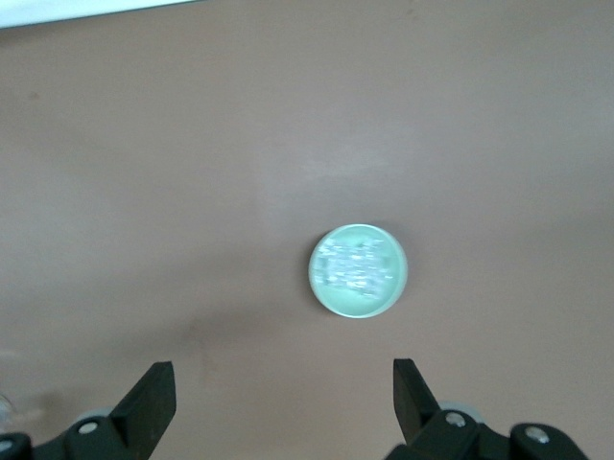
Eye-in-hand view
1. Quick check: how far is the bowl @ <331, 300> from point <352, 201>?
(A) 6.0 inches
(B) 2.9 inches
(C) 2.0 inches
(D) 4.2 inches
(A) 6.0 inches
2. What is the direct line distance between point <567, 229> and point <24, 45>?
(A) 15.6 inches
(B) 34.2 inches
(B) 34.2 inches
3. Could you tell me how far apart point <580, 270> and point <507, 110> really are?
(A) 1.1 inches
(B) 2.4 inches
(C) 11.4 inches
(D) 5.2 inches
(C) 11.4 inches
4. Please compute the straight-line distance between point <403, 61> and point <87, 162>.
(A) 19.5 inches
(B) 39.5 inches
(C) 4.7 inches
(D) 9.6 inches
(A) 19.5 inches
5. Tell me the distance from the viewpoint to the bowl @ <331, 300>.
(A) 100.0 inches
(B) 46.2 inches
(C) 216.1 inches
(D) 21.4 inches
(D) 21.4 inches
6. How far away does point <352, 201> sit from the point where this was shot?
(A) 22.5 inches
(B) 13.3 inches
(A) 22.5 inches
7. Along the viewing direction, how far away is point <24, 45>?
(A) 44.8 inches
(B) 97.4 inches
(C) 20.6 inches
(C) 20.6 inches
